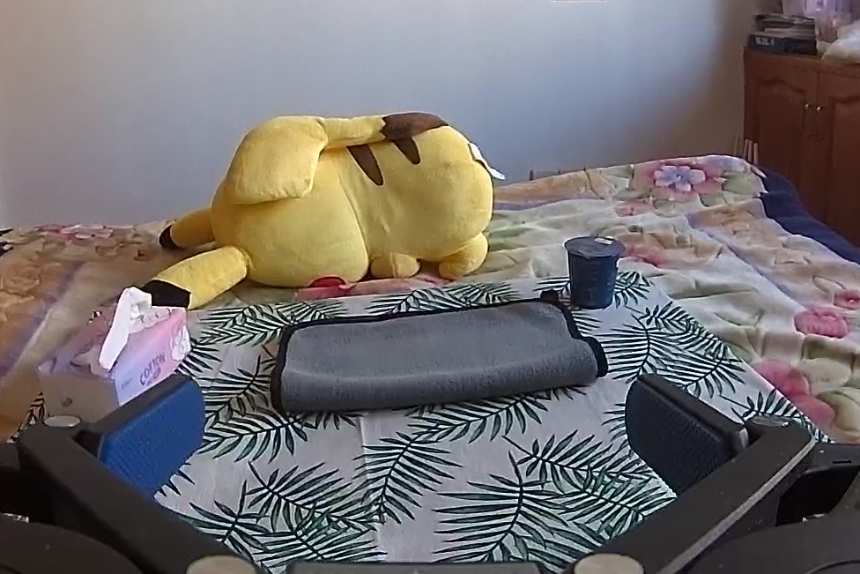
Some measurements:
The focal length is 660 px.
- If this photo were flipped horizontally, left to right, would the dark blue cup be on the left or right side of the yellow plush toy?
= left
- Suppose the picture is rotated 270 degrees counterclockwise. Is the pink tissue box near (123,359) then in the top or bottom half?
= top
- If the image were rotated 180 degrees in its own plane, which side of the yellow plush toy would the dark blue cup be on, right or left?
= left
